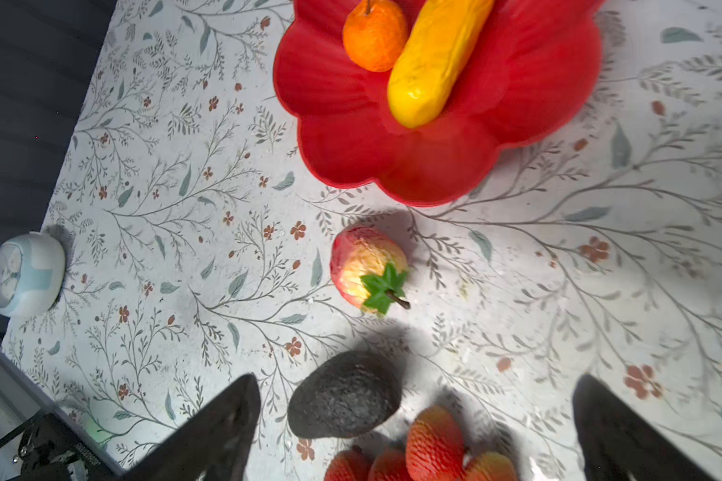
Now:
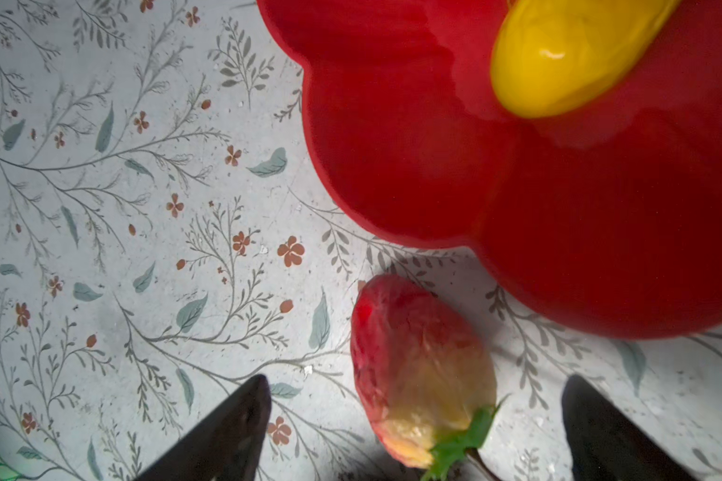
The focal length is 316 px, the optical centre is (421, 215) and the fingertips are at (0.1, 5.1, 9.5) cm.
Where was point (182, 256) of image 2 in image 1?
[232, 248]
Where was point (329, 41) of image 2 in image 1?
[312, 106]
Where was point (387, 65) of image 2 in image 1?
[342, 114]
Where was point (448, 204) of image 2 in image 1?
[371, 172]
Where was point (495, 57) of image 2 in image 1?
[389, 100]
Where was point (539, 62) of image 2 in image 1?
[407, 99]
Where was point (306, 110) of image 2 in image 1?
[300, 141]
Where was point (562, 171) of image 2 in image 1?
[432, 151]
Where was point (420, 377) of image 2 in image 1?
[356, 251]
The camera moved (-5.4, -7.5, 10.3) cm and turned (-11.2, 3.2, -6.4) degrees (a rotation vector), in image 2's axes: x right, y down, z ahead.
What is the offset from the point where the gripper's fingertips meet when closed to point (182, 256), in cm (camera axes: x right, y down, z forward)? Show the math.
In image 1: (232, 248)
Lens distortion: small
With the camera's turn undone = (232, 248) rotated by (11.2, -3.2, 6.4) degrees = (207, 163)
Parallax in y = 163 − 256 = -93 px
Pixels from centre = 163 − 215 = -52 px
Depth = (focal length × move down − pixels from centre × move ahead) ÷ parallax = (316 × (-7.5) − (-52) × 10.3) ÷ (-93) = (-2370 − (-535.6)) ÷ (-93) = -1834.4 ÷ (-93) = 19.7 cm
Right of the camera ≈ -14.9 cm
Down from the camera ≈ 2.4 cm
From the fingertips = (right, down, depth) − fingertips = (-14.9, 2.4, 19.7) − (0.1, 5.1, 9.5) = (-15.0, -2.7, 10.2) cm
Would closing now pinch that exact spot? no
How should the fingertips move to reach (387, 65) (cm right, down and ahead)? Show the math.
In image 1: (342, 114)
Lens distortion: small
With the camera's turn undone = (342, 114) rotated by (11.2, -3.2, 6.4) degrees = (332, 28)
Parallax in x = 332 − 387 = -55 px
Pixels from centre = 332 − 421 = -89 px
Depth = (focal length × move right − pixels from centre × move ahead) ÷ parallax = (316 × (-5.4) − (-89) × 10.3) ÷ (-55) = (-1706.4 − (-916.7)) ÷ (-55) = -789.7 ÷ (-55) = 14.4 cm
Right of the camera ≈ -1.5 cm
Down from the camera ≈ -6.4 cm
From the fingertips = (right, down, depth) − fingertips = (-1.5, -6.4, 14.4) − (0.1, 5.1, 9.5) = (-1.6, -11.5, 4.9) cm
Would closing now pinch that exact spot? no
